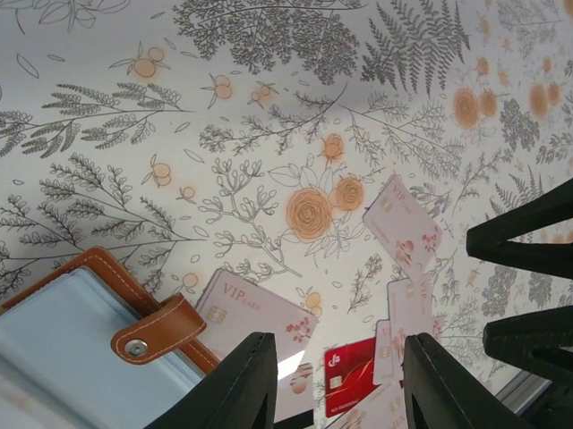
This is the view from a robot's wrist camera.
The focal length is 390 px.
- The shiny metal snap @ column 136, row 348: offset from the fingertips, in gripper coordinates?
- Left 9.9 cm, down 6.7 cm, forward 6.8 cm
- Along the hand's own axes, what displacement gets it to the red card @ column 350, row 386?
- Right 0.9 cm, down 19.0 cm, forward 15.4 cm
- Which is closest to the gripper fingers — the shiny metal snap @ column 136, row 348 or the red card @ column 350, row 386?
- The shiny metal snap
